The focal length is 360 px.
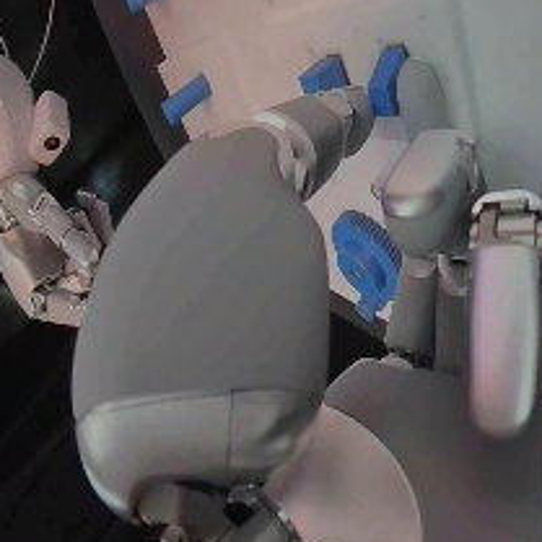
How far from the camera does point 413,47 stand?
0.356ft

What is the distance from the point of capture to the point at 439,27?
96mm

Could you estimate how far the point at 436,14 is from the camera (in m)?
0.094

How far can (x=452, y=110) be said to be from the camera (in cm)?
11.2

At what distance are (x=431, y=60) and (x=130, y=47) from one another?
0.481 metres

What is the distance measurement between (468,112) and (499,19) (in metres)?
0.031

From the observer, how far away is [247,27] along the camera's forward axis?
19.6 cm

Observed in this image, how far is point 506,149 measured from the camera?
0.111 metres

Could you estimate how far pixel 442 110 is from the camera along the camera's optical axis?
0.109 meters

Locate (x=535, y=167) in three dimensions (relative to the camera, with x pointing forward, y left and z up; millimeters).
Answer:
(105, -100, 28)

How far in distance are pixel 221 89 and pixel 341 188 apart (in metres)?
0.120

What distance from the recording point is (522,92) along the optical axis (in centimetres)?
9.2

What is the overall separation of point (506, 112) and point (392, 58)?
47 mm

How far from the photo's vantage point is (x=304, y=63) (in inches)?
6.44

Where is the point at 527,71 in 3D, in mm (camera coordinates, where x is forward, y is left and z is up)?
(86, -85, 51)

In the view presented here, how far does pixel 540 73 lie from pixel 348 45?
0.079 metres

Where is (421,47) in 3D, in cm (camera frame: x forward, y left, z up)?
(10.6, -5.2, 6.4)
